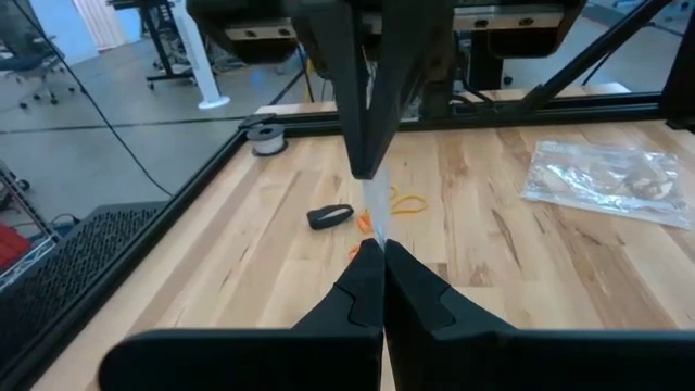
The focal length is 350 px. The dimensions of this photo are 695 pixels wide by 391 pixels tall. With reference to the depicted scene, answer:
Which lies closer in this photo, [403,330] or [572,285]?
[403,330]

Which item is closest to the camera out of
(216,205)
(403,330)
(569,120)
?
(403,330)

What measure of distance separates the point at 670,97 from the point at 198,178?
740 mm

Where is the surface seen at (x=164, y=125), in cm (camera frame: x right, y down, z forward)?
(-166.9, -66.0, 314.1)

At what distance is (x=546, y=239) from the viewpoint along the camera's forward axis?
0.372 m

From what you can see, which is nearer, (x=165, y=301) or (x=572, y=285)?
(x=572, y=285)

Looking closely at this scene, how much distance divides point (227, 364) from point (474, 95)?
0.668 m

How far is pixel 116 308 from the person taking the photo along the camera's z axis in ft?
1.198

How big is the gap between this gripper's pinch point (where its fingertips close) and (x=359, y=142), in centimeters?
6.4

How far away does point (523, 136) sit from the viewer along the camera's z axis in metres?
0.562

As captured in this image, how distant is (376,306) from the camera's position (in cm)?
6.5

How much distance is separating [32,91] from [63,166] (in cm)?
248.3

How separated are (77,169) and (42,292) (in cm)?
249.4

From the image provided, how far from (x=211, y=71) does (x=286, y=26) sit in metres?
3.599

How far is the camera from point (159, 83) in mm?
4428

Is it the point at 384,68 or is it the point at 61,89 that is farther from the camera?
the point at 61,89

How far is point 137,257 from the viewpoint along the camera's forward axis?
423mm

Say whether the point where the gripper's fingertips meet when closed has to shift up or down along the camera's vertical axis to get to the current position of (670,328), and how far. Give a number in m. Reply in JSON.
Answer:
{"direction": "down", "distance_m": 0.083}

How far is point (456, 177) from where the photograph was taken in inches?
19.27

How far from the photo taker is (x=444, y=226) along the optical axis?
1.347 ft

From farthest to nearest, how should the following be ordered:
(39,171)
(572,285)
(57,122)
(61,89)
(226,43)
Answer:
(61,89)
(57,122)
(39,171)
(572,285)
(226,43)

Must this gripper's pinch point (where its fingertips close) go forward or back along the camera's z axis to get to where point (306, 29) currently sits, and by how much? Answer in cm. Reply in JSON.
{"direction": "forward", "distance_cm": 5.2}

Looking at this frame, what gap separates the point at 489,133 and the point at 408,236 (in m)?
0.291

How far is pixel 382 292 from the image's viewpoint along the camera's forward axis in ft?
0.235

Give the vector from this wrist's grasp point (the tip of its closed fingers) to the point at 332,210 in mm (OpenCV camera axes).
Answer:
(-32, -5, 327)

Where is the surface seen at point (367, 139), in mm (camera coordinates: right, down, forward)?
(8, -26, 156)

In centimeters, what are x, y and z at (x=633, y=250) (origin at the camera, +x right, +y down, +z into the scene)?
(28.0, 5.1, 34.4)
